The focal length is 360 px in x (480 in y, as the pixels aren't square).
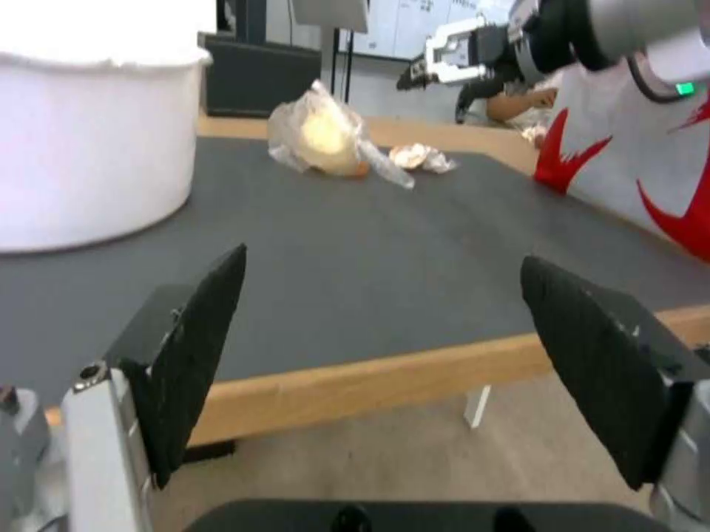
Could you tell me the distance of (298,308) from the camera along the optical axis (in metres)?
0.215

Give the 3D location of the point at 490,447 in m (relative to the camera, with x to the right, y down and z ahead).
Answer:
(0.466, 0.459, 1.216)

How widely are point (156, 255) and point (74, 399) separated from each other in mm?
186

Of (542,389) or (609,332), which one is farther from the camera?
(542,389)

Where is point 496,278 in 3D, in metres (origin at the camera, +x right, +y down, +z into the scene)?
(0.112, 0.006, 0.280)

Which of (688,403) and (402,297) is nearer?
(688,403)

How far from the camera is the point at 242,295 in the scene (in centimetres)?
21.7

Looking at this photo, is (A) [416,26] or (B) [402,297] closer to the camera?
(B) [402,297]

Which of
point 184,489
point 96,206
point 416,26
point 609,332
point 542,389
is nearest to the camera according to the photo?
point 609,332

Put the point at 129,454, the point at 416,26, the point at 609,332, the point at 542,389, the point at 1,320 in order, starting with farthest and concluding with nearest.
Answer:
1. the point at 416,26
2. the point at 542,389
3. the point at 1,320
4. the point at 609,332
5. the point at 129,454

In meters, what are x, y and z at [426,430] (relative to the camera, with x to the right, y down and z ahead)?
(0.249, 0.420, 1.233)

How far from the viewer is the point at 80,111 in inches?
7.72

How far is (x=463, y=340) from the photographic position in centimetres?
21.4

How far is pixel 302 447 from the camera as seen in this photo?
1115mm

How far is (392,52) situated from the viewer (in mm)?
2897

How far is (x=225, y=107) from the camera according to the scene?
0.599 metres

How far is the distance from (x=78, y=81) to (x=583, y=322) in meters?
0.246

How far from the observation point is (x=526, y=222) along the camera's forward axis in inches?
15.20

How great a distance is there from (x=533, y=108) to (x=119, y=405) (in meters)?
2.173

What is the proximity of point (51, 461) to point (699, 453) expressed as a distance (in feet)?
0.413

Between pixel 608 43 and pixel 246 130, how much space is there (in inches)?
18.17

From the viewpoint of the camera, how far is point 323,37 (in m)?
2.745

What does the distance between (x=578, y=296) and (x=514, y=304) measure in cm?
16.5
